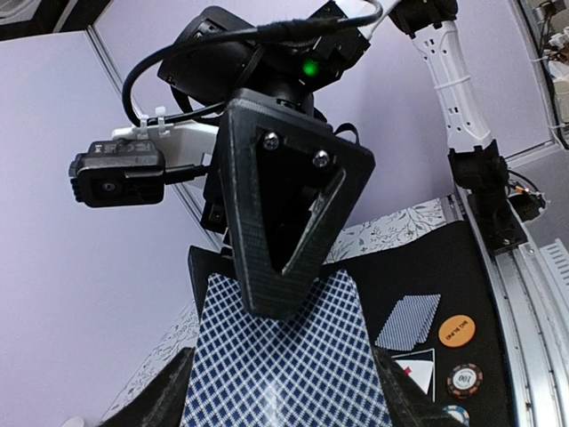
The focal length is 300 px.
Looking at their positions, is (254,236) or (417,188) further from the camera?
(417,188)

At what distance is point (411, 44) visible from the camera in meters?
0.55

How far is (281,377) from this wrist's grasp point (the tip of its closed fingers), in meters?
0.01

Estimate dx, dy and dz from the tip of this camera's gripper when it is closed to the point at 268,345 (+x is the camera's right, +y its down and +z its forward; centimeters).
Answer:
(-0.5, -0.6, 0.1)

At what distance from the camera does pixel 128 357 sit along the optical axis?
0.61 metres

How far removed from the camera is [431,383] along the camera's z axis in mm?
277

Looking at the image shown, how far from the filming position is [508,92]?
515 millimetres

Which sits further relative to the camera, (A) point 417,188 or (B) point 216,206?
(A) point 417,188

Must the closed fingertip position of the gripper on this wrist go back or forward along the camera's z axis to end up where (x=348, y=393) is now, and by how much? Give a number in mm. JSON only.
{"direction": "back", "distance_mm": 20}

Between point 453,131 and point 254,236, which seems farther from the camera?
point 453,131

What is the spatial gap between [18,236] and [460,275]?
0.84 m

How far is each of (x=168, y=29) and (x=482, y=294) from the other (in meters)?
0.92

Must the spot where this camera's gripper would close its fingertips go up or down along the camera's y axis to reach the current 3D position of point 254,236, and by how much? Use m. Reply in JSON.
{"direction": "up", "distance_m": 0.043}

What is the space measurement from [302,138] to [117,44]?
977mm

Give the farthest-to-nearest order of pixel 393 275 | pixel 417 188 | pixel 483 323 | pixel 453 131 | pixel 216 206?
pixel 417 188 → pixel 393 275 → pixel 453 131 → pixel 483 323 → pixel 216 206

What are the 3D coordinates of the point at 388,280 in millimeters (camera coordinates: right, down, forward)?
(179, 120, 481)

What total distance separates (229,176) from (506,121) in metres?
0.72

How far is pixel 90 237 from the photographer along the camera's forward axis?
2.106ft

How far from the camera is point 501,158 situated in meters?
0.37

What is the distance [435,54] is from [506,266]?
0.32 metres

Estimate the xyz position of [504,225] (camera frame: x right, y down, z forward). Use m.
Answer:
(0.364, 0.026, 0.405)

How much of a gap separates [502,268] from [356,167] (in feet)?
1.26

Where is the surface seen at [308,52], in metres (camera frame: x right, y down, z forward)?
(0.019, -0.118, 0.205)

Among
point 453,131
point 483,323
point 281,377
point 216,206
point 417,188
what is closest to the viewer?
point 281,377

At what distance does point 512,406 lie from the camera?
0.19 m

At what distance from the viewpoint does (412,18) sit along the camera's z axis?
34.2 centimetres

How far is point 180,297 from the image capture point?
2.668 ft
